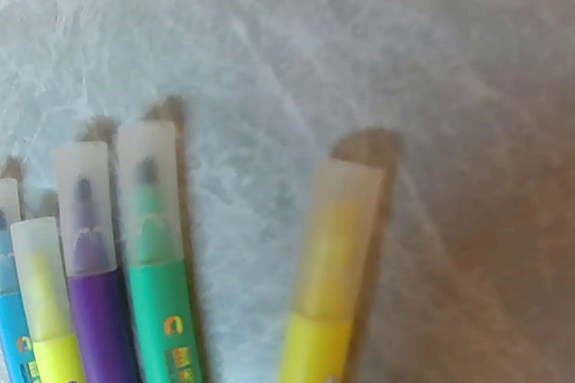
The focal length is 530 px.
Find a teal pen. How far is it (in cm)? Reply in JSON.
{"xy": [1, 196], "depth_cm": 13.7}
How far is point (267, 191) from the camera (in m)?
0.127
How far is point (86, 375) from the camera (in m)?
0.126
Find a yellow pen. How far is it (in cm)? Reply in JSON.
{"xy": [345, 188], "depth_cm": 12.4}
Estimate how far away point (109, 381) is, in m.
0.126
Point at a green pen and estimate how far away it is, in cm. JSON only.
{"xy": [146, 146], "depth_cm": 12.9}
